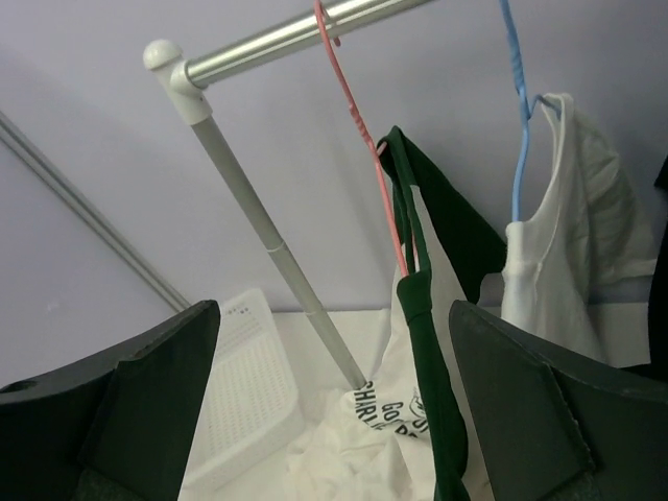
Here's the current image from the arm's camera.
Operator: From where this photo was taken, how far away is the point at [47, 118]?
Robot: 71.4 cm
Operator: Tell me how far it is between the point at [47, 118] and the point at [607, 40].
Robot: 83.9 cm
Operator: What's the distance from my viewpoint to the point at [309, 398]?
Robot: 72.4 cm
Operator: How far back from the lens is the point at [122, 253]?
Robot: 94.0 cm
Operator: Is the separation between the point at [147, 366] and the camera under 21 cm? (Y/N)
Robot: Y
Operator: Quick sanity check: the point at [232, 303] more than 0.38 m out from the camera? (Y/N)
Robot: Y
